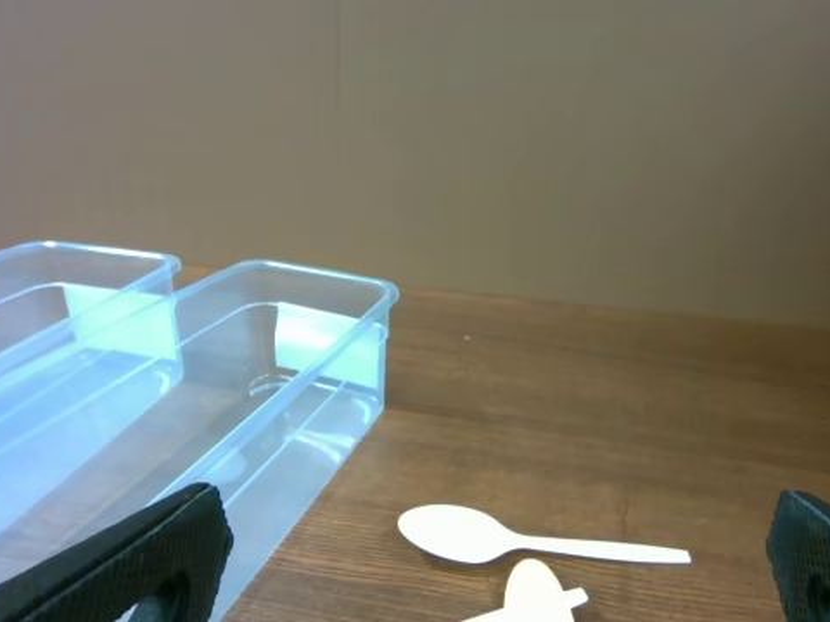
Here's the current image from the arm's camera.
If the camera turned away from the translucent white handle at (616,552) by mistake, from which edge of the view would the translucent white handle at (616,552) leave, right or left? Answer: Right
Scanning the image left to right, which of the translucent white handle at (616,552) or the white spoon at (455,533) would the arm reach last? Answer: The translucent white handle
